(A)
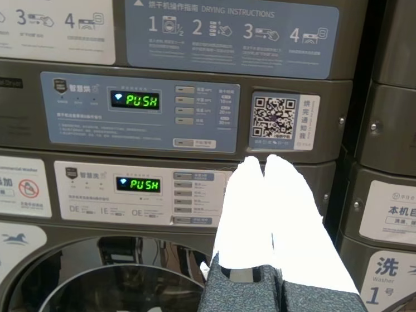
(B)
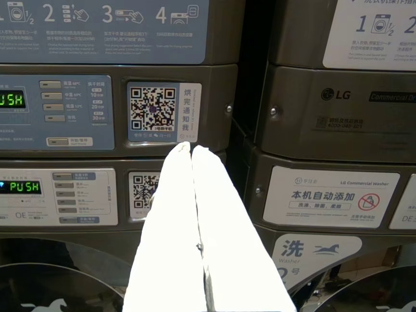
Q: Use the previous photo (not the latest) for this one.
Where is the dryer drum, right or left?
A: left
